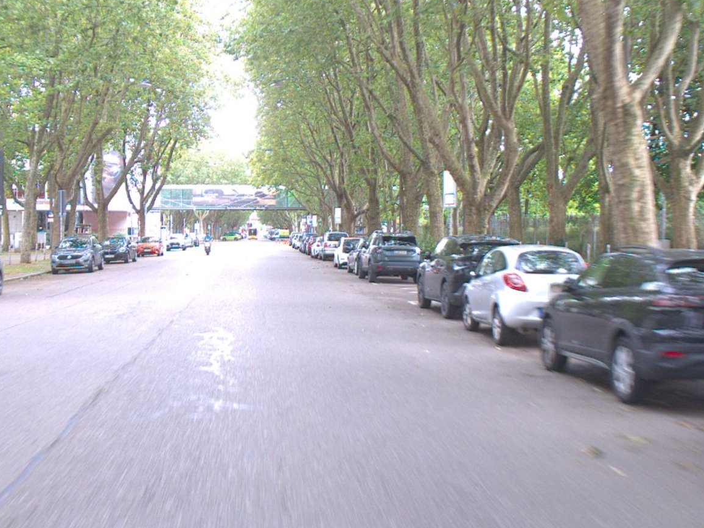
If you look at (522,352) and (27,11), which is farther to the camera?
(27,11)

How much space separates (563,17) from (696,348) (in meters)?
16.8

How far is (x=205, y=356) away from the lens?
1283 centimetres

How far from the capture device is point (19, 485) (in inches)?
239

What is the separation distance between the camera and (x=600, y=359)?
11022 mm

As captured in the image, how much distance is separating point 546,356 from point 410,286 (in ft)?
59.0

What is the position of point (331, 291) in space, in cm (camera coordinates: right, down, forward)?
(-58, 76, 2834)

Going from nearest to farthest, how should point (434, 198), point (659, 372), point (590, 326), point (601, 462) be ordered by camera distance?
point (601, 462) < point (659, 372) < point (590, 326) < point (434, 198)

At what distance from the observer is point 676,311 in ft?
31.1

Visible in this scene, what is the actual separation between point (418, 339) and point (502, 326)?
1414 mm

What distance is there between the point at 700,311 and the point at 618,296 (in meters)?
1.23

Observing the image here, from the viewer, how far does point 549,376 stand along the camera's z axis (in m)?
12.0

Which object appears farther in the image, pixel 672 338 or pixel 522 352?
pixel 522 352

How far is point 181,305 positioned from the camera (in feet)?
70.3

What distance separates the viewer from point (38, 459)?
6714mm

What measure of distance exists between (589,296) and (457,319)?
8.71 metres

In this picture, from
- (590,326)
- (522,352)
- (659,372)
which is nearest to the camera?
(659,372)

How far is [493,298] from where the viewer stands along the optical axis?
16243 millimetres

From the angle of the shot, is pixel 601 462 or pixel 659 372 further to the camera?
pixel 659 372

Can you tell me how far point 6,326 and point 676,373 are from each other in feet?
38.3

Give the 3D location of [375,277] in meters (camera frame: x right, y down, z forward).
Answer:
(0.78, 0.43, 33.56)

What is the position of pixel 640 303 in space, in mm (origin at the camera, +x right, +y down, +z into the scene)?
(2854, 374, 9991)

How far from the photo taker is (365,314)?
20.7 metres
